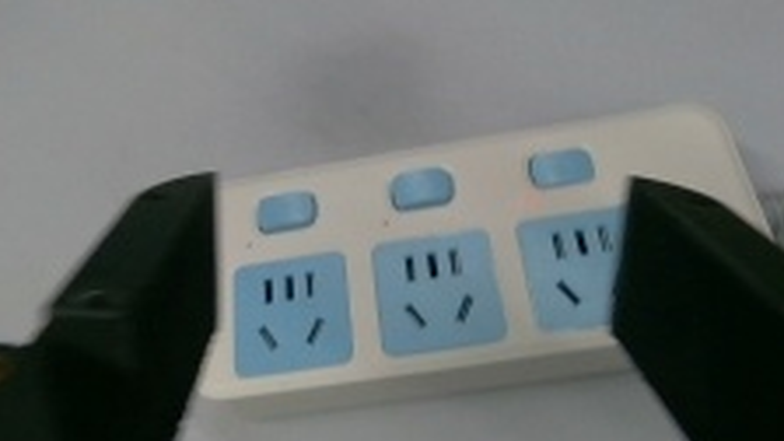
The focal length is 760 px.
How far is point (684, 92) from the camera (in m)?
0.260
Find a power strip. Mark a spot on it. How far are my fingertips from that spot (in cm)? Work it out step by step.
Where the fingertips would meet: pixel (401, 229), depth ≈ 11.2 cm
Power strip: pixel (418, 264), depth ≈ 21.7 cm
Ahead = object depth - fingertip depth = 21.7 - 11.2 = 10.5 cm
Right of the fingertips ≈ 1.3 cm
Down from the fingertips ≈ 1.8 cm
Distance = sqrt(ahead^2 + right^2 + down^2) = sqrt(10.5^2 + 1.3^2 + 1.8^2) = 10.7 cm
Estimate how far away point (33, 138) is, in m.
0.310
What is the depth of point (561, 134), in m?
0.230
